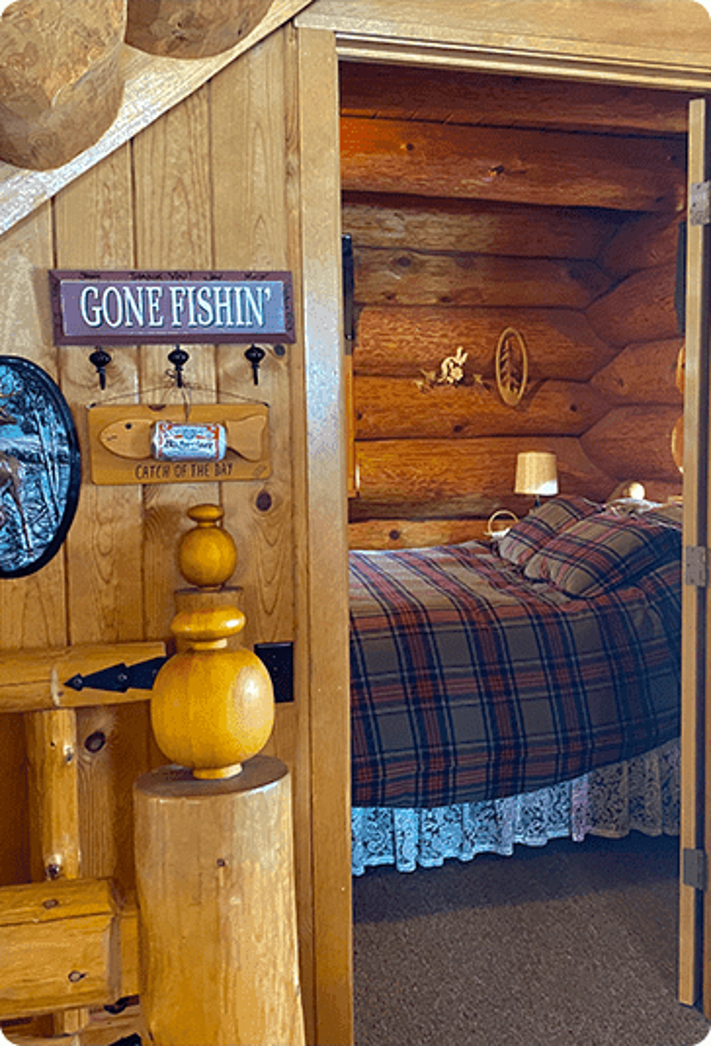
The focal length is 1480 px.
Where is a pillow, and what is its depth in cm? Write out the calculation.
Position in the image: (604, 553)
Opposite edges: (524, 572), (680, 533)
Span in the image = √((680 - 524)² + (572 - 533)²) = 161 px
True span ≈ 50.7 cm
Depth = focal length × true span / span in the image = 1480 × 50.7 / 161 = 466.1 cm
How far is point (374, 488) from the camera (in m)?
6.53
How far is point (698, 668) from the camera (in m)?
3.67
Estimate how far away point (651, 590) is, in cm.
454.2
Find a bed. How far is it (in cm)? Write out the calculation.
Position in the image: (518, 683)
Opposite edges: (354, 871), (678, 508)
Span in the image = √((678 - 354)² + (871 - 508)²) = 487 px
True span ≈ 144.6 cm
Depth = focal length × true span / span in the image = 1480 × 144.6 / 487 = 439.4 cm
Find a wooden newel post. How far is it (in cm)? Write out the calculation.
Position in the image: (217, 842)
Opposite edges: (206, 506), (225, 1045)
Span in the image = √((225 - 206)² + (1045 - 506)²) = 539 px
True span ≈ 82.1 cm
Depth = focal length × true span / span in the image = 1480 × 82.1 / 539 = 225.4 cm
